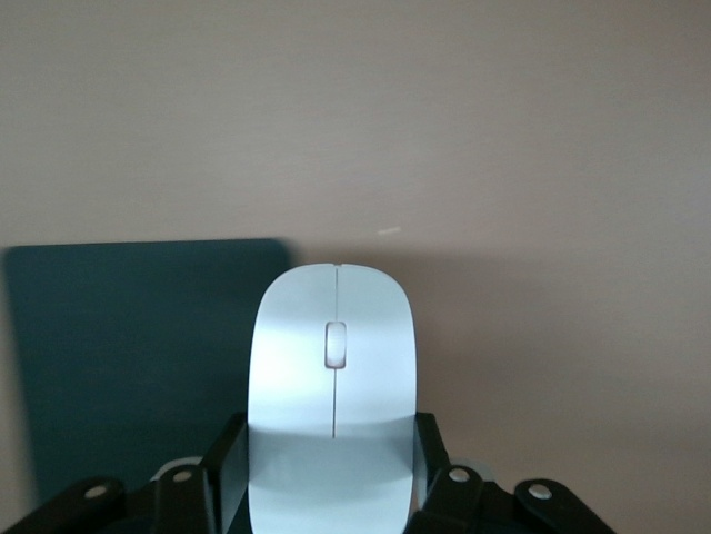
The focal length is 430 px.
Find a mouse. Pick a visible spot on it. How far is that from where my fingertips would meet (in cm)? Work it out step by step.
Where the fingertips would meet: at (331, 434), depth ≈ 16.4 cm
Mouse: at (331, 395), depth ≈ 14.6 cm
Ahead = object depth − fingertip depth = 14.6 − 16.4 = -1.8 cm
Right of the fingertips ≈ 0.1 cm
Down from the fingertips ≈ -2.0 cm
Total distance = √(ahead² + right² + down²) = √((-1.8)² + 0.1² + (-2.0)²) = 2.7 cm
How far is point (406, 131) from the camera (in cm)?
23.0
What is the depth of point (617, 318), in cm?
24.9
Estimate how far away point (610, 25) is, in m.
0.225
